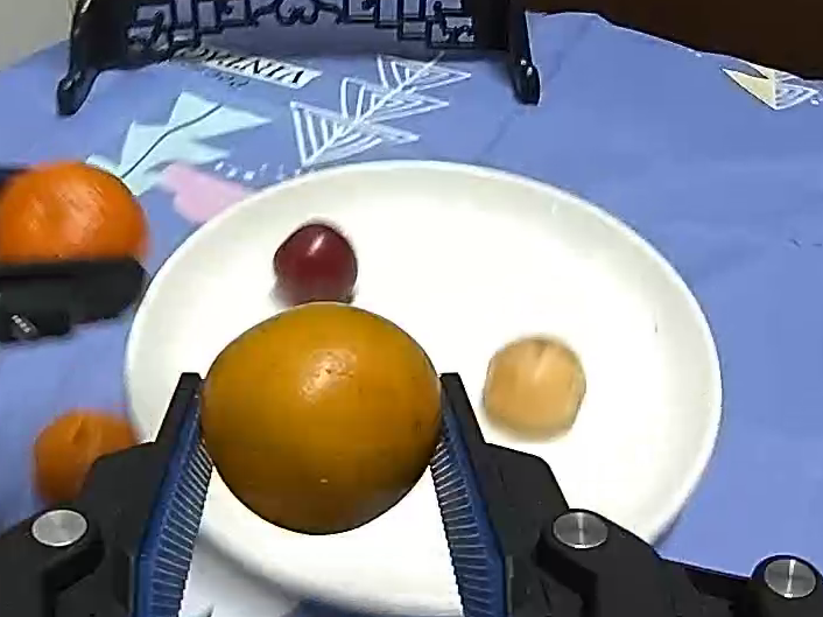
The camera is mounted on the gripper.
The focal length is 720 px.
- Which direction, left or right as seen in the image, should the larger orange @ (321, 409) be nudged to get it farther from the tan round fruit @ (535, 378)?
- left
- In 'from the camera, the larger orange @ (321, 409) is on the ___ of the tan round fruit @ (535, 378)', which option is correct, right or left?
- left
